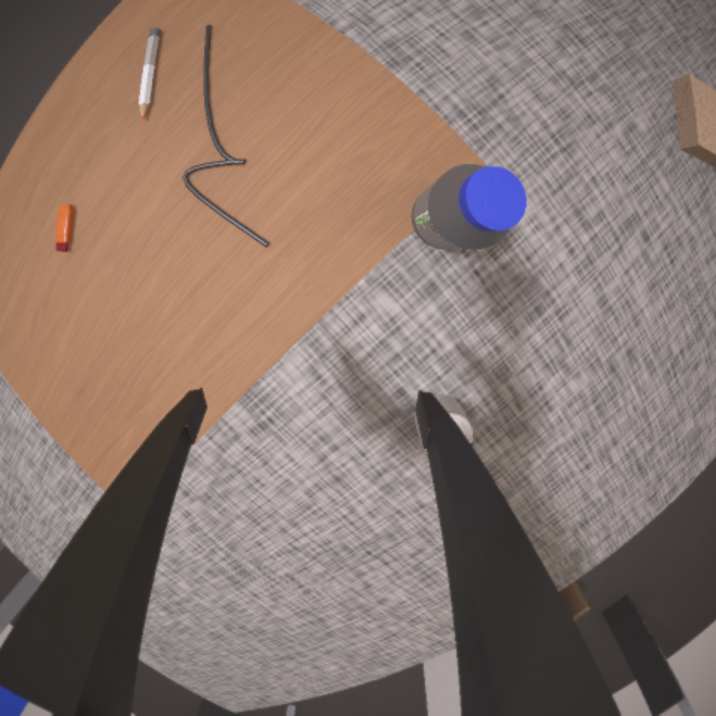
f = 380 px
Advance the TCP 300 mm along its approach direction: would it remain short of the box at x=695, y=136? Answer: nope
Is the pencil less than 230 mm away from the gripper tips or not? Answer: nope
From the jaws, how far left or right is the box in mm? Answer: 339 mm right
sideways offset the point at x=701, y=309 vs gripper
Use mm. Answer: 385 mm right
